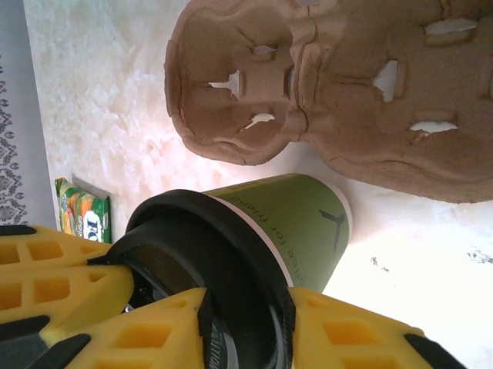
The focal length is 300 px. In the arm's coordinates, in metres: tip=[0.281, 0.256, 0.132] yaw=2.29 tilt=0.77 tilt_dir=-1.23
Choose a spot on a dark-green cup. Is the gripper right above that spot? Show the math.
Dark-green cup: at (296, 215)
Going straight down, the gripper lands at: (248, 302)
Gap right in the picture ~ -0.014 m (as if seen from straight overhead; perspective puts the point's pixel right of the landing spot)
Gap up in the picture ~ 0.015 m
Picture right, in the arm's axes = (cos(yaw), sin(yaw)) = (cos(2.29), sin(2.29)) = (-0.659, 0.752)
Picture up, in the arm's axes = (-sin(yaw), cos(yaw)) = (-0.752, -0.659)
Move = gap right * picture right + gap up * picture up = -0.014 * (-0.659, 0.752) + 0.015 * (-0.752, -0.659) = (-0.002, -0.020) m
Target = tip + move = (0.281, 0.256) + (-0.002, -0.020) = (0.279, 0.236) m
Distance to move = sqrt((-0.002)**2 + (-0.020)**2) = 0.02010 m
Lined up (within 0.02 m)? 0.02010 >= 0.02, so no
